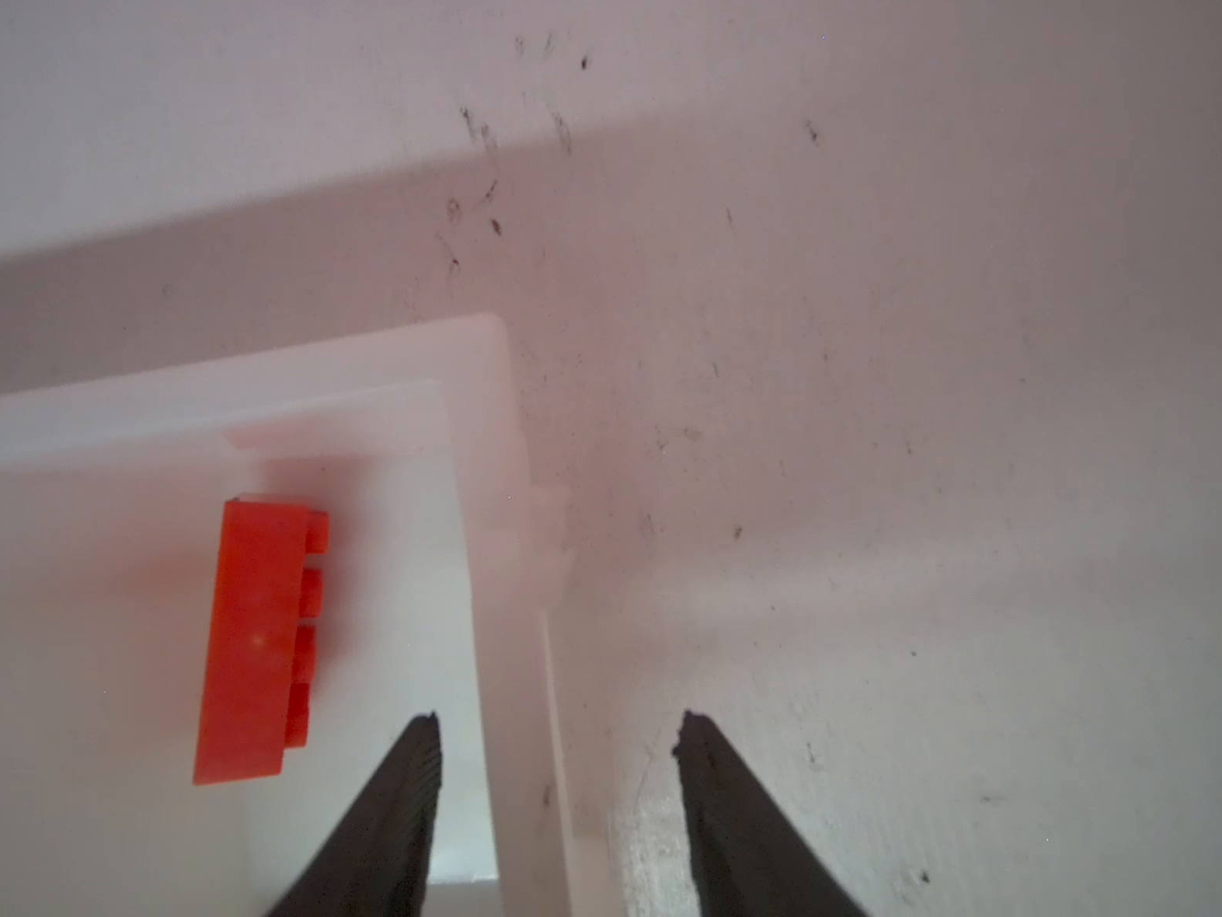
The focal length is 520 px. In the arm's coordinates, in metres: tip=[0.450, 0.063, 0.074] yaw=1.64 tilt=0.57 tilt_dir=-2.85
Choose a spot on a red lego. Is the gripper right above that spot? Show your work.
Red lego: pixel (268, 591)
Spot straight below the gripper: (547, 746)
Offset right in the image ≈ -0.075 m
Offset up in the image ≈ 0.019 m
Image right, in the arm's axes = (cos(yaw), sin(yaw)) = (cos(1.64), sin(1.64)) = (-0.069, 0.998)
Image up, in the arm's axes = (-sin(yaw), cos(yaw)) = (-0.998, -0.069)
Move = offset right * image right + offset up * image up = -0.075 * (-0.069, 0.998) + 0.019 * (-0.998, -0.069) = (-0.014, -0.076) m
Goal = tip + move = (0.450, 0.063) + (-0.014, -0.076) = (0.436, -0.013) m
Distance to move = sqrt((-0.014)^2 + (-0.076)^2) = 0.077 m
Lined up (within 0.02 m)? 0.077 >= 0.02, so no
